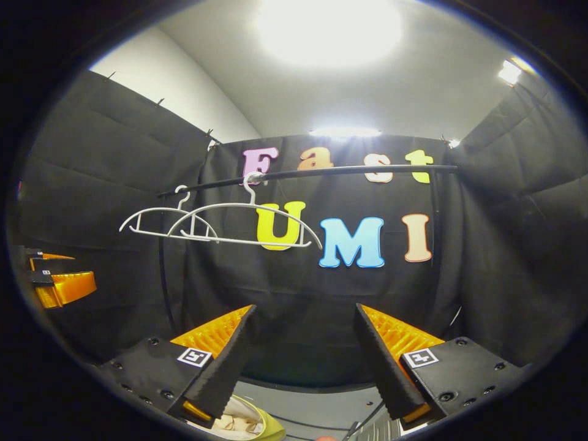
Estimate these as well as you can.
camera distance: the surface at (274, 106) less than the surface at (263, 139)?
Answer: no
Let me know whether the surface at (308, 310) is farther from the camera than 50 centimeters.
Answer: yes
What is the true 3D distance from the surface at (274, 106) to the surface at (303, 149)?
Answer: ~160 centimeters
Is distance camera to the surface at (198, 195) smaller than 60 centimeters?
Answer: no
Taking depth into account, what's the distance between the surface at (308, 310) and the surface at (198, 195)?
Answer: ~111 centimeters
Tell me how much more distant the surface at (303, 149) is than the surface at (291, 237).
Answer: ~16 centimeters
